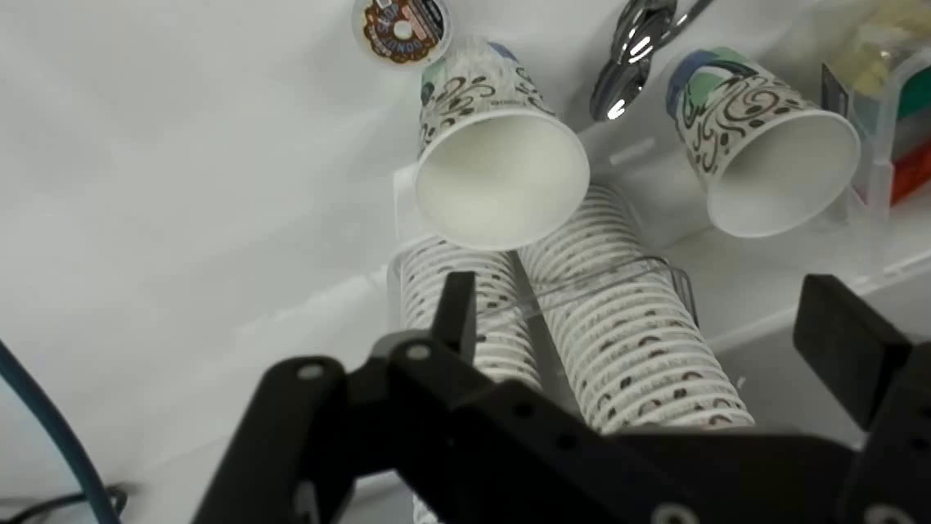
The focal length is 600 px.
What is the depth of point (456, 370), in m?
0.109
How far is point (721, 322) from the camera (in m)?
0.462
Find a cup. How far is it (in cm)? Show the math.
Pixel: (773, 148)
Edges: (666, 101), (829, 203)
Apparent size = sqrt((829 - 666)**2 + (203 - 101)**2) = 192 px
Physical size ~ 11.6 cm
Distance from the camera = focal length * physical size / apparent size = 600 * 11.6 / 192 = 36.2 cm
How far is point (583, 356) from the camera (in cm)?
37.4
